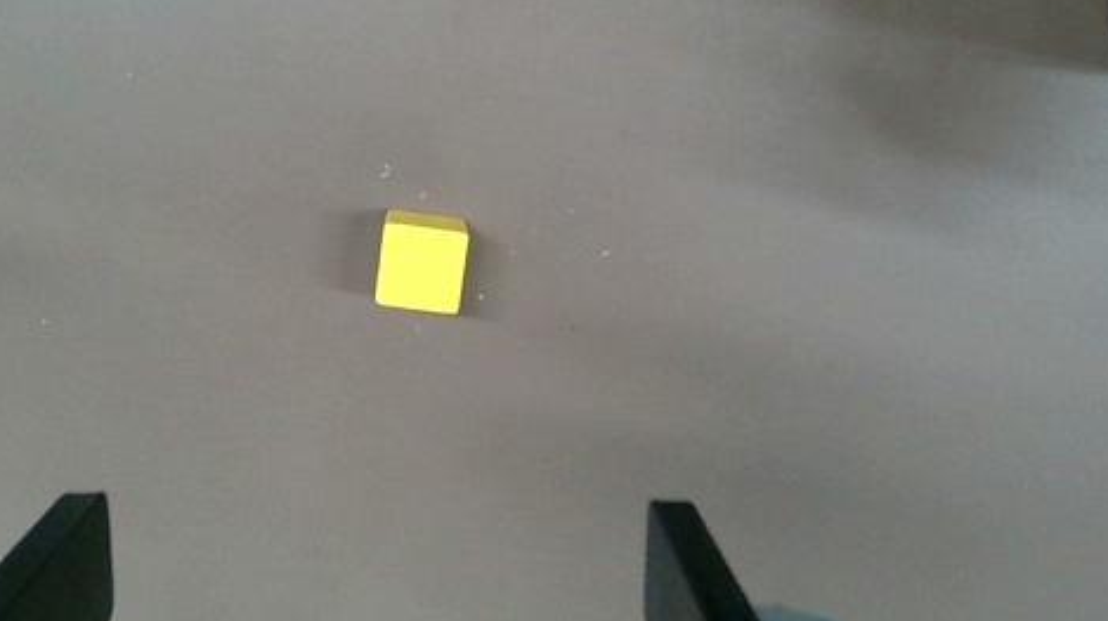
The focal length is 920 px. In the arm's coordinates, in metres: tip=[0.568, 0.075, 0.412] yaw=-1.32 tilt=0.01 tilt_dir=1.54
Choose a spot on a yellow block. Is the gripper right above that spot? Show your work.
Yellow block: pixel (424, 251)
Where the gripper would land: (431, 213)
Error right in the image ≈ -0.004 m
Error up in the image ≈ -0.017 m
Image right, in the arm's axes = (cos(yaw), sin(yaw)) = (cos(-1.32), sin(-1.32)) = (0.248, -0.969)
Image up, in the arm's axes = (-sin(yaw), cos(yaw)) = (0.969, 0.248)
Move = error right × image right + error up × image up = -0.004 × (0.248, -0.969) + (-0.017) × (0.969, 0.248) = (-0.017, 0.000) m
Goal = tip + move = (0.568, 0.075) + (-0.017, 0.000) = (0.551, 0.075) m
Length of the move = √((-0.017)² + 0.000²) = 0.017 m
Lined up (within 0.02 m)? 0.017 < 0.02, so yes
